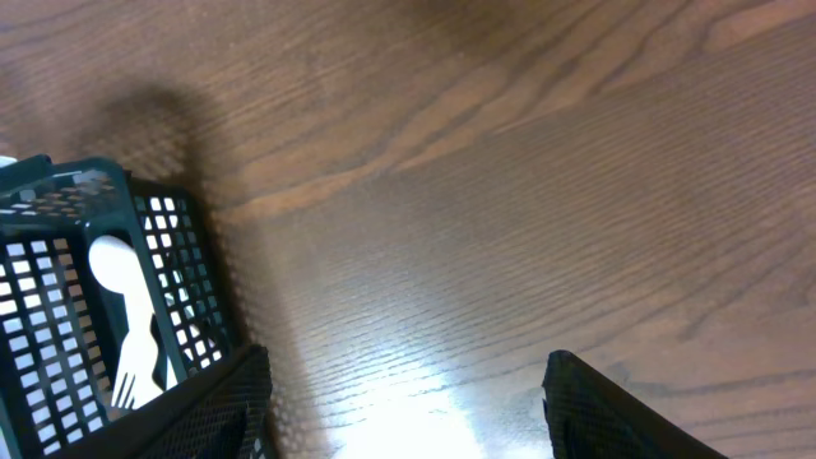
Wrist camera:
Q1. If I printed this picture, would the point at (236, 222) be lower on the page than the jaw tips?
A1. nope

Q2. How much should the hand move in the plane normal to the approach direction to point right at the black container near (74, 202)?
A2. 8.9in to the left, 1.1in down

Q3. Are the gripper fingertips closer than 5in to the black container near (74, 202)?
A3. nope

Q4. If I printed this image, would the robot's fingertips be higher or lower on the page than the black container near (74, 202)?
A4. lower

